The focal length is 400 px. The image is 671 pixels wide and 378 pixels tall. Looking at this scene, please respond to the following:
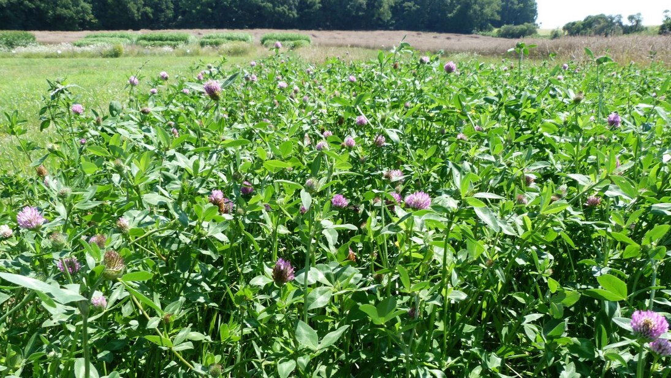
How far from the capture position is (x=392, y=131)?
1.32 m

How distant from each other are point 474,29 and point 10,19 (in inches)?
1880

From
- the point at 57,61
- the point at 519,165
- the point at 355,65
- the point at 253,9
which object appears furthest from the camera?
the point at 253,9

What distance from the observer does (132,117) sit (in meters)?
1.93

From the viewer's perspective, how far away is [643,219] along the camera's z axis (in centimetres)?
108

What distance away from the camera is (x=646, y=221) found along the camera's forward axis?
1193mm

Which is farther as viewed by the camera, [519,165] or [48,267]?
[519,165]

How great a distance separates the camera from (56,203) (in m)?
1.03

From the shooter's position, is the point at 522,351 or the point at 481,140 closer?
the point at 522,351

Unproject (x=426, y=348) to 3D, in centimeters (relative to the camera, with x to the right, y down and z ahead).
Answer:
(20, 35, 88)

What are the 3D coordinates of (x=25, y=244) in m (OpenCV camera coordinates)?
(-0.86, 0.15, 1.10)

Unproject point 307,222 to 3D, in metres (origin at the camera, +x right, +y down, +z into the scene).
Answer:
(-0.06, 0.08, 0.93)

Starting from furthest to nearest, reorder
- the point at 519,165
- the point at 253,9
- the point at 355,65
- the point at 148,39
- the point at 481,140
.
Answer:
the point at 253,9
the point at 148,39
the point at 355,65
the point at 481,140
the point at 519,165

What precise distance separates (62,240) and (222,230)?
32cm

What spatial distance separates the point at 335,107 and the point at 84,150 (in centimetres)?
115

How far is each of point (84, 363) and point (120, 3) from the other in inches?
2007

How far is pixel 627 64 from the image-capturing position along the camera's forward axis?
5.95 meters

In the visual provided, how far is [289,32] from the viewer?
2906 centimetres

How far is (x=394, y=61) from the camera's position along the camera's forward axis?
3066 mm

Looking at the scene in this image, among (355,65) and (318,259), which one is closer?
(318,259)

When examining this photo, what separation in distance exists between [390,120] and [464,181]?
0.90m

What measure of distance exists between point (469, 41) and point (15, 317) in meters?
26.0

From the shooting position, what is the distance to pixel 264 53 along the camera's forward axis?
11.6 metres
